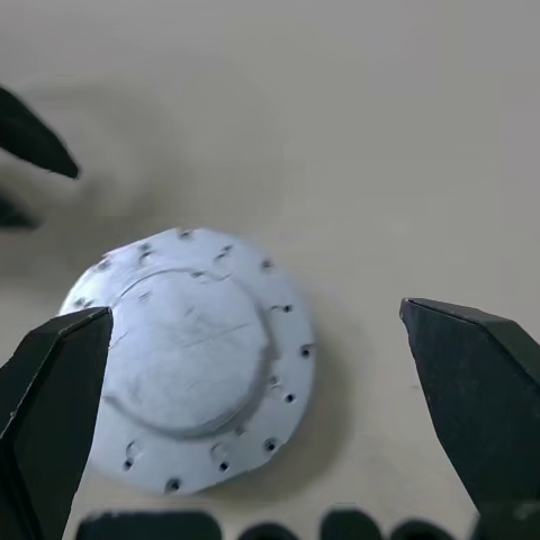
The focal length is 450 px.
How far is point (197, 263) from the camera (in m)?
0.164
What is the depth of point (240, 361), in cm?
14.9
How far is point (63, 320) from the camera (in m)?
0.088
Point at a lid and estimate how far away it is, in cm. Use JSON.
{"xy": [189, 360], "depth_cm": 15.0}
